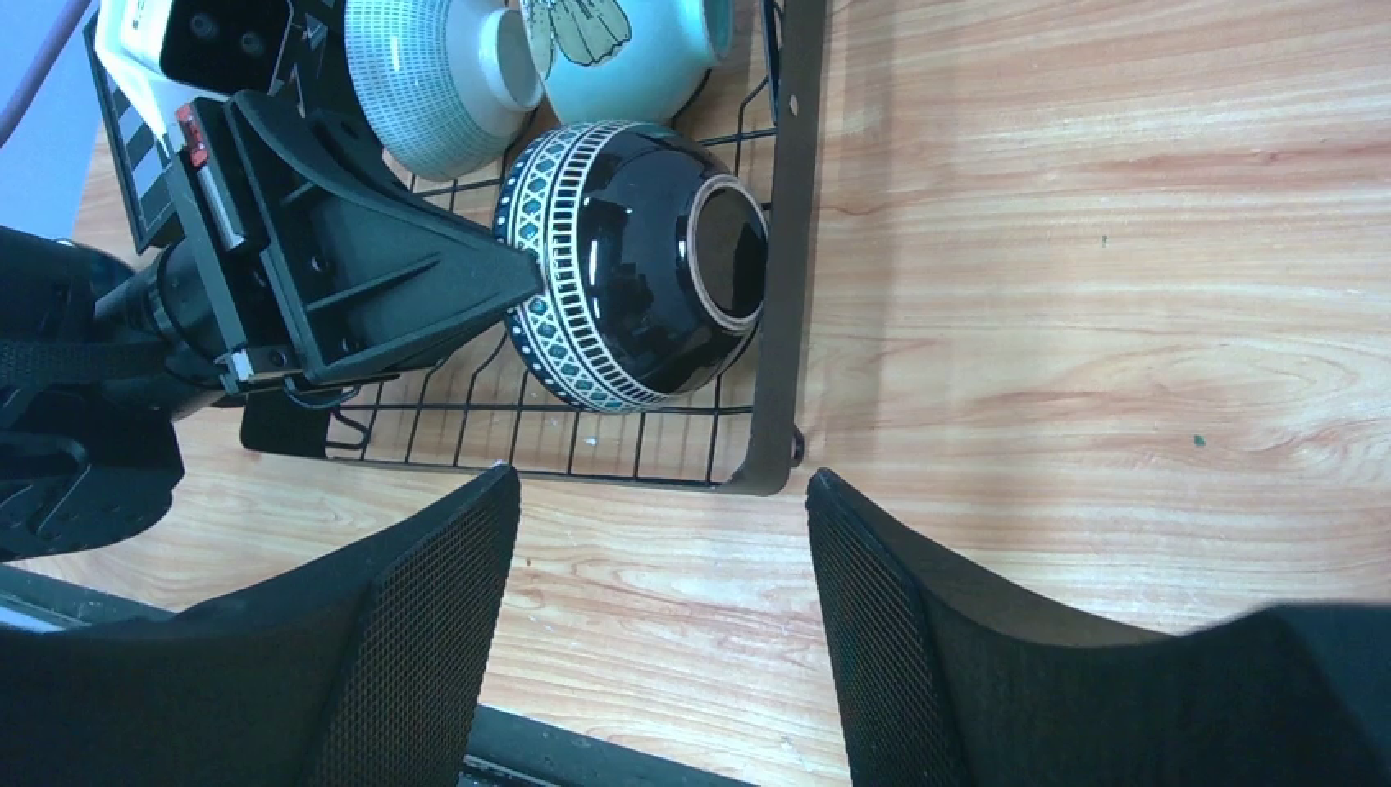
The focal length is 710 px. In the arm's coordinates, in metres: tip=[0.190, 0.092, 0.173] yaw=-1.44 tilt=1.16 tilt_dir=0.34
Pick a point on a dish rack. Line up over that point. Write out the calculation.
Dish rack: at (466, 417)
Going straight down, the gripper lands at: (850, 524)
Error right in the image ≈ -0.213 m
Error up in the image ≈ 0.065 m
Image right, in the arm's axes = (cos(yaw), sin(yaw)) = (cos(-1.44), sin(-1.44)) = (0.130, -0.991)
Image up, in the arm's axes = (-sin(yaw), cos(yaw)) = (0.991, 0.130)
Move = error right * image right + error up * image up = -0.213 * (0.130, -0.991) + 0.065 * (0.991, 0.130) = (0.037, 0.220) m
Goal = tip + move = (0.190, 0.092) + (0.037, 0.220) = (0.227, 0.312) m
Length of the move = sqrt(0.037^2 + 0.220^2) = 0.223 m
Lined up before moving (within 0.02 m)? 0.223 >= 0.02, so no
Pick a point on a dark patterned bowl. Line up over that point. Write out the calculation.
Dark patterned bowl: at (625, 205)
Going straight down, the gripper lands at: (850, 524)
Error right in the image ≈ -0.038 m
Error up in the image ≈ 0.095 m
Image right, in the arm's axes = (cos(yaw), sin(yaw)) = (cos(-1.44), sin(-1.44)) = (0.130, -0.991)
Image up, in the arm's axes = (-sin(yaw), cos(yaw)) = (0.991, 0.130)
Move = error right * image right + error up * image up = -0.038 * (0.130, -0.991) + 0.095 * (0.991, 0.130) = (0.089, 0.050) m
Goal = tip + move = (0.190, 0.092) + (0.089, 0.050) = (0.279, 0.142) m
Length of the move = sqrt(0.089^2 + 0.050^2) = 0.102 m
Lined up before moving (within 0.02 m)? 0.102 >= 0.02, so no
